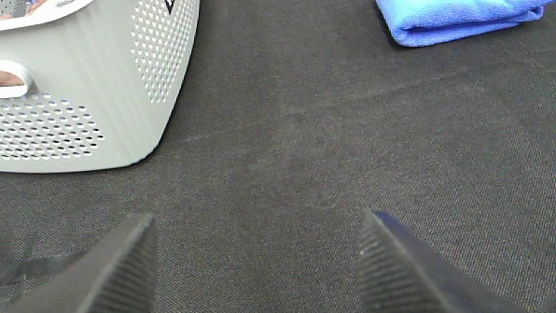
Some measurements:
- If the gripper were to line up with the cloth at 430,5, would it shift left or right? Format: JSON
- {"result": "right"}
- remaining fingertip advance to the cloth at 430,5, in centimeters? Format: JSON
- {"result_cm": 39}
